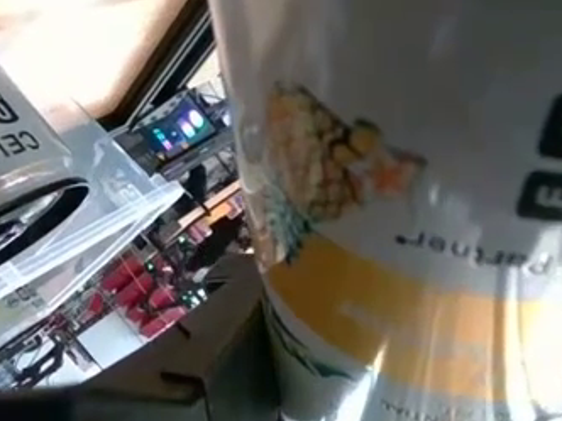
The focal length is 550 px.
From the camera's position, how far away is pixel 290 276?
0.066m

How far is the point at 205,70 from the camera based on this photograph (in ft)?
2.260

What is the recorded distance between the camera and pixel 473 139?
0.141 feet

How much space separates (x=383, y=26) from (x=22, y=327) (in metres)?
0.454

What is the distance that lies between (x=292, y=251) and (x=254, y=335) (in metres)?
0.019

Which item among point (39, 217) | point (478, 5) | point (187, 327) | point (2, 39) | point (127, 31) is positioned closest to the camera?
point (478, 5)

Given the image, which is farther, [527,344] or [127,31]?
[127,31]

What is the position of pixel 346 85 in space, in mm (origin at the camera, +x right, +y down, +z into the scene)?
(6, -11, 46)

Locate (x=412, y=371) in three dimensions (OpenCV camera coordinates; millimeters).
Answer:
(15, 18, 62)

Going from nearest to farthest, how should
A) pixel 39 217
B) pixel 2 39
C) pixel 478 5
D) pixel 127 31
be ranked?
pixel 478 5
pixel 39 217
pixel 2 39
pixel 127 31

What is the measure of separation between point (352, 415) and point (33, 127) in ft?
0.381

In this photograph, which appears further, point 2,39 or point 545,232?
point 2,39

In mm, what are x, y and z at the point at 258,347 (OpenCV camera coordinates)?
(-3, 19, 77)

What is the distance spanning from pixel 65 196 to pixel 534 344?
137 mm

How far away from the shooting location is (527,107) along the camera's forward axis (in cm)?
3.9

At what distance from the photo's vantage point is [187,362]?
6.7cm

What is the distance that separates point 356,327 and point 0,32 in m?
0.392

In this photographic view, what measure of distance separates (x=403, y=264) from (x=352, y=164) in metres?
0.011

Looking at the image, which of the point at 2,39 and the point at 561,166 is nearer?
the point at 561,166

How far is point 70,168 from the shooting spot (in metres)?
0.153

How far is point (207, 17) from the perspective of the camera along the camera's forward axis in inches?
20.82

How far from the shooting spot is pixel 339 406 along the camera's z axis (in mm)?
73

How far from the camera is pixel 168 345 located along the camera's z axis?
0.072 m
